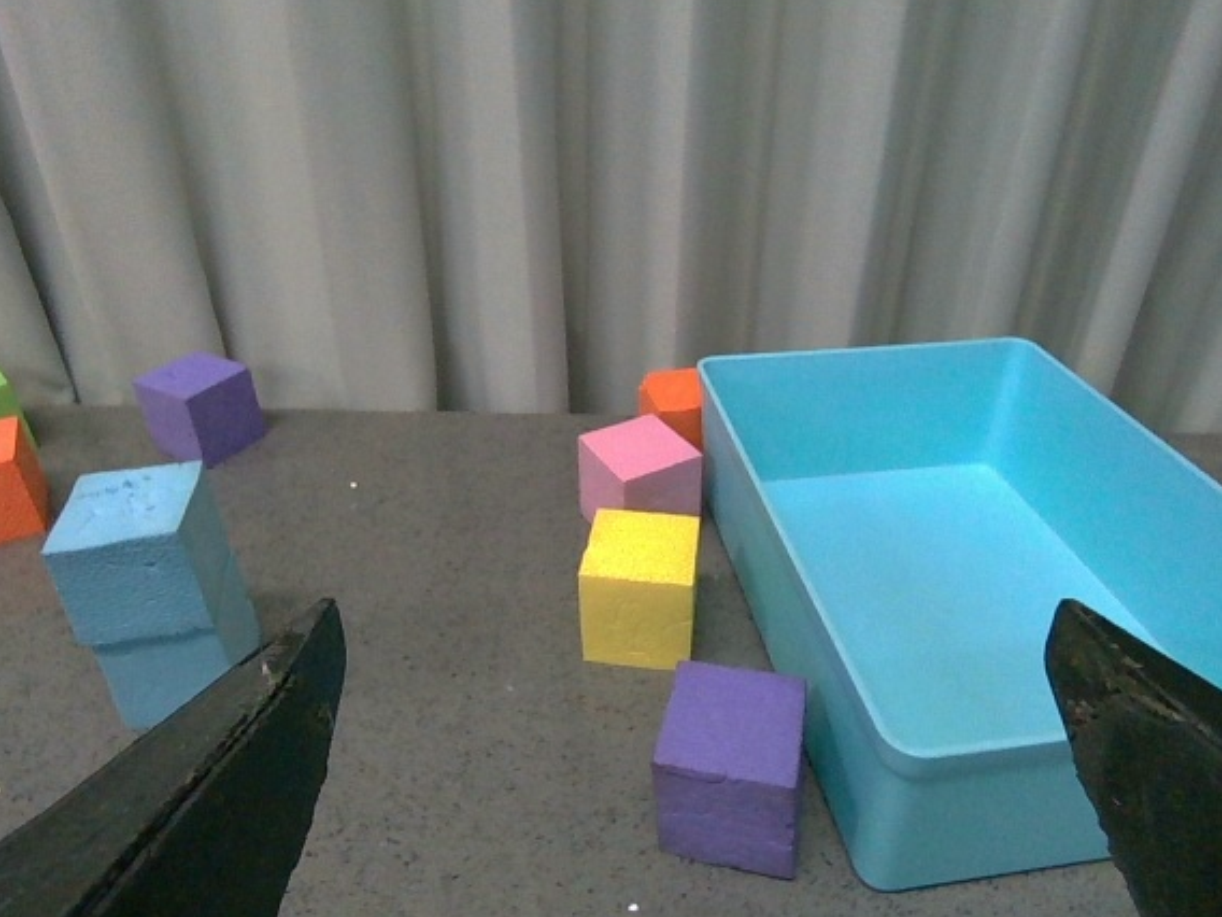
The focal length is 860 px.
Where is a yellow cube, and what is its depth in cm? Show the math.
Pixel: (637, 575)
Opposite edges: (630, 664), (643, 514)
Size in the image = √((643 - 630)² + (664 - 514)²) = 151 px
Actual size ≈ 8.1 cm
Distance = focal length · actual size / size in the image = 860 · 8.1 / 151 = 46.1 cm
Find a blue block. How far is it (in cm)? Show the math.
Pixel: (136, 549)
Opposite edges: (110, 472), (165, 637)
Size in the image = √((165 - 110)² + (637 - 472)²) = 174 px
Actual size ≈ 8.3 cm
Distance = focal length · actual size / size in the image = 860 · 8.3 / 174 = 41.0 cm
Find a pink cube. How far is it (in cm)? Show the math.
Pixel: (637, 463)
Opposite edges: (580, 469), (703, 464)
Size in the image = √((703 - 580)² + (469 - 464)²) = 123 px
Actual size ≈ 7.9 cm
Distance = focal length · actual size / size in the image = 860 · 7.9 / 123 = 55.2 cm
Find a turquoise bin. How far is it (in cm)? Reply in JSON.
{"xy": [915, 496], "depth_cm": 60.5}
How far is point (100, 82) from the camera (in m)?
0.577
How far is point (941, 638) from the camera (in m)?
0.482
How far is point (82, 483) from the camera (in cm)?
40.8
